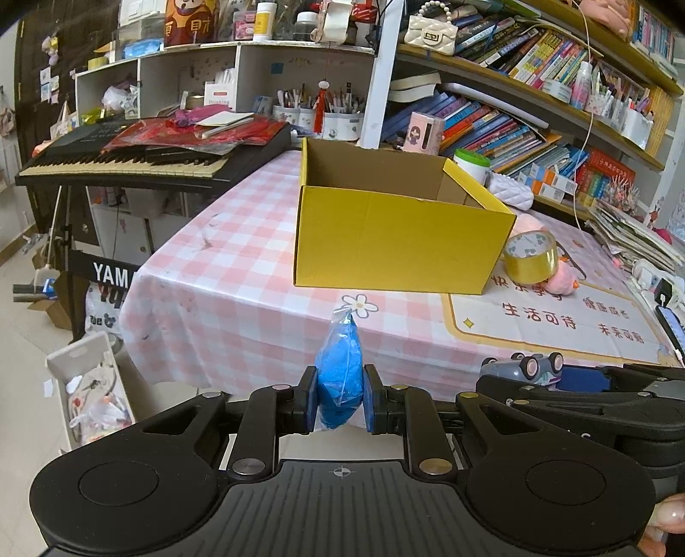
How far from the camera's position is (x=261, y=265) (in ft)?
1.244

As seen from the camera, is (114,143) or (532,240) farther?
(114,143)

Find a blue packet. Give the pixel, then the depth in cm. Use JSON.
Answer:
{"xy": [340, 377], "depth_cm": 14.3}

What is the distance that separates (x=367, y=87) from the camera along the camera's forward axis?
0.897 metres

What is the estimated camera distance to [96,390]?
2.826 ft

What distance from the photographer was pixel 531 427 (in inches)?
2.78

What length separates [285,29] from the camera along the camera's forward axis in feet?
2.257

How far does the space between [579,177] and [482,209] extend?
79.3cm

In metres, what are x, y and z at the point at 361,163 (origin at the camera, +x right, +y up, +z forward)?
(0.029, 0.213, 0.483)

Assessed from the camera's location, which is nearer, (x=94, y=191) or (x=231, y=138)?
(x=231, y=138)

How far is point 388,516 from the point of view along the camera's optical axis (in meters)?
0.046

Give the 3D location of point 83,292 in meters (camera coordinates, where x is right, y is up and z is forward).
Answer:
(-1.114, 0.013, 1.033)

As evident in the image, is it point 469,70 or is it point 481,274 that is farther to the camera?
point 469,70

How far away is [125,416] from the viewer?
806mm

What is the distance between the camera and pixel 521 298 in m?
0.414

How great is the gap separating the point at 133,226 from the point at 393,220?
1221 mm

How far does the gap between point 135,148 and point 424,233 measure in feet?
2.504

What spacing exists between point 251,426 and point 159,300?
0.348 m
